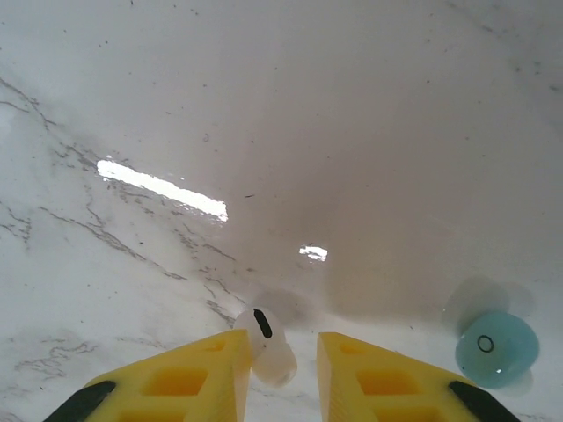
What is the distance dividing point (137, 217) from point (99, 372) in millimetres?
75

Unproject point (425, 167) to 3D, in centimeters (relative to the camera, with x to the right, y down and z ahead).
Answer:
(3.3, -1.0, 7.9)

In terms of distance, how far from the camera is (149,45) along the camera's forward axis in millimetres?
77

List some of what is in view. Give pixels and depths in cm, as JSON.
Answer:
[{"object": "teal earbud", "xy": [497, 349], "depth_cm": 8.6}, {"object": "white earbud", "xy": [264, 347], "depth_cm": 9.7}]

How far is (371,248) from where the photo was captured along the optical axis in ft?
0.30

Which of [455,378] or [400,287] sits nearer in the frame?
[455,378]

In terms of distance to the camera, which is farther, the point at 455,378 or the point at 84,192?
the point at 84,192

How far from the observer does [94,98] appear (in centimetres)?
8.4

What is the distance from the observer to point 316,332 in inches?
4.18

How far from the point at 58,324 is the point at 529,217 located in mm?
151

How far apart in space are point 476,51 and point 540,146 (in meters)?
0.03

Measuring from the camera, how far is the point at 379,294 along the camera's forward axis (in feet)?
0.32

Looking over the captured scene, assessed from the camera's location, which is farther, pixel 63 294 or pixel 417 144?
pixel 63 294

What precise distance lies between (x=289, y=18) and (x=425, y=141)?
0.04 metres

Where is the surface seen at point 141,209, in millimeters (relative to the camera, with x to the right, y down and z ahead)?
(-40, 0, 96)

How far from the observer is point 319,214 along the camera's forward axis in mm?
89

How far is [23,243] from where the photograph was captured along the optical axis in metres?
0.11

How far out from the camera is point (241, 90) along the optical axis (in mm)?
78
